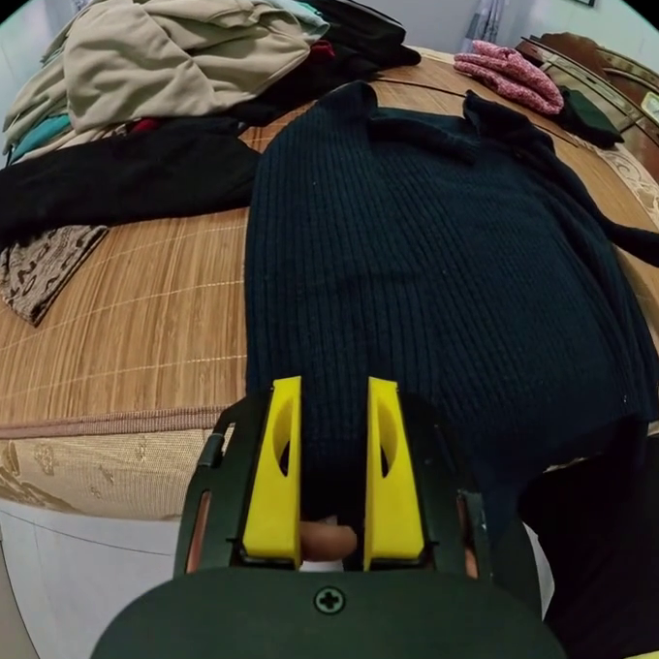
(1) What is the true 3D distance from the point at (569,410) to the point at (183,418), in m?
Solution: 0.378 m
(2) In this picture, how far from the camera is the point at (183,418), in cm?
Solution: 20.2 cm
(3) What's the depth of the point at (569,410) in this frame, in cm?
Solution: 21.2 cm
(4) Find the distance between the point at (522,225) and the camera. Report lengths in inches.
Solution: 13.2 in
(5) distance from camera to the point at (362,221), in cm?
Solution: 29.7 cm
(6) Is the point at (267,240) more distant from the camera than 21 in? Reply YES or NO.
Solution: NO
